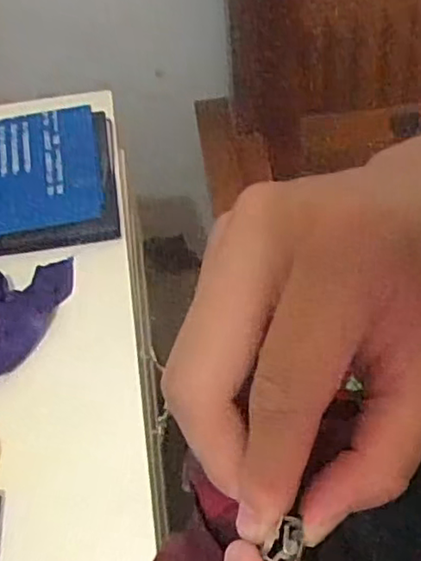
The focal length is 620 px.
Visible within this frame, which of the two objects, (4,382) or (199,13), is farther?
(199,13)

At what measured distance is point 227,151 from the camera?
109.7 centimetres

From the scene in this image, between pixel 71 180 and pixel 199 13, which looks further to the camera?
pixel 199 13

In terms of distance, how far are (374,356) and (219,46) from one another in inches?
36.17

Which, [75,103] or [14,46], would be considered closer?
[75,103]

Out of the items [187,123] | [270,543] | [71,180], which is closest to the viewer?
[270,543]

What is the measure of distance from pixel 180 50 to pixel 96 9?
0.133 m

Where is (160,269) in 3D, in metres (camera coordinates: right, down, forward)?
(-0.102, -0.018, 1.294)

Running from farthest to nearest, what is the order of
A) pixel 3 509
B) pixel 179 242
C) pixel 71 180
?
pixel 179 242 > pixel 71 180 > pixel 3 509

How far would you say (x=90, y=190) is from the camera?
2.292 ft

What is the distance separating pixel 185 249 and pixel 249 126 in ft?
0.997

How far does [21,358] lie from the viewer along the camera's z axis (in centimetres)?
61.2

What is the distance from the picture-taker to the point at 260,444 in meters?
0.164

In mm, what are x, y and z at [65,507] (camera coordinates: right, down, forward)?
(-132, 206, 544)

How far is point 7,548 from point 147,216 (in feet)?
2.603

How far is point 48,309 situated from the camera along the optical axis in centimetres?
63.5

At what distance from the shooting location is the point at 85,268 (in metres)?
0.662

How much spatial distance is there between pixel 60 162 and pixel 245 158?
460mm

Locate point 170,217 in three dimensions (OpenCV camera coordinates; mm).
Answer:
(-76, -116, 1242)

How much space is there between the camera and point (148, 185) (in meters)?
1.193

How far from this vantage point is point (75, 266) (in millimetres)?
659

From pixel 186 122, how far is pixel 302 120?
0.195 meters

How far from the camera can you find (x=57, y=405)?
0.599 m
